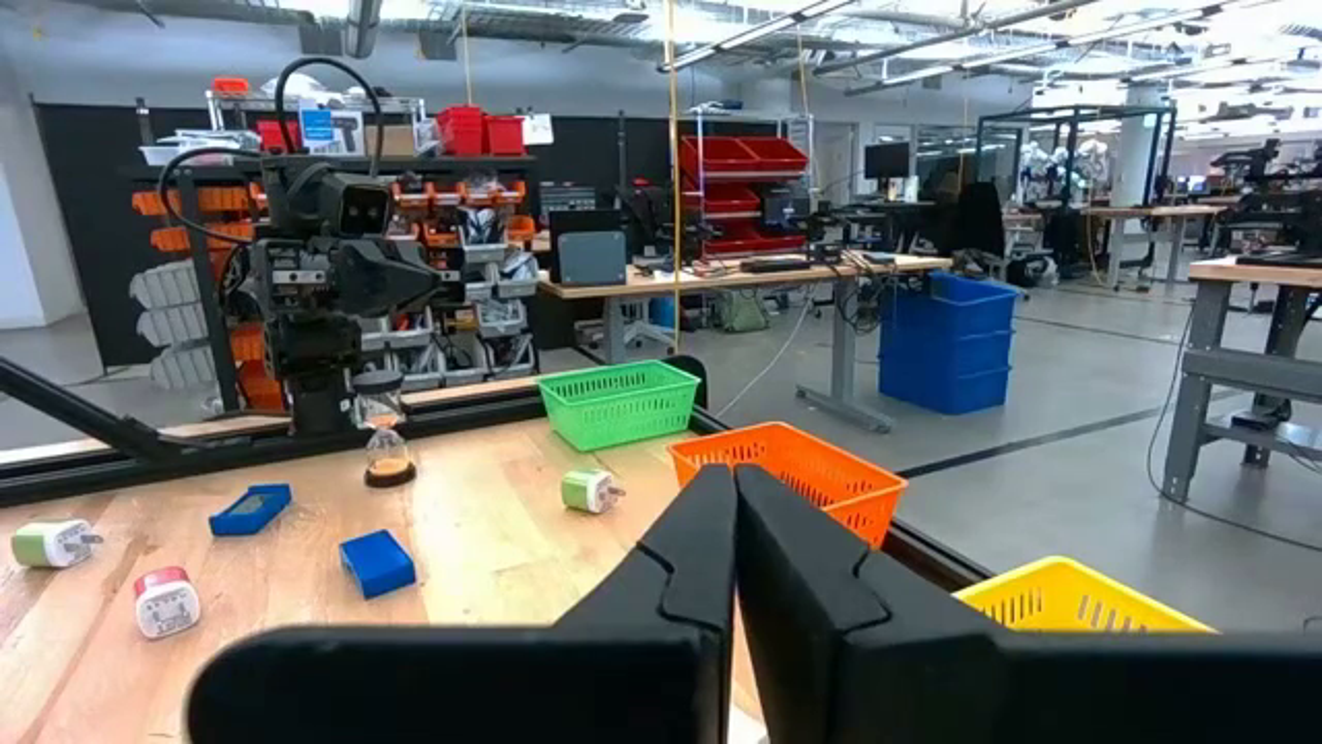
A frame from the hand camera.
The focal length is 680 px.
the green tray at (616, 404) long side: 6.0 in.
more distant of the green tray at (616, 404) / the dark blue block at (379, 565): The green tray.
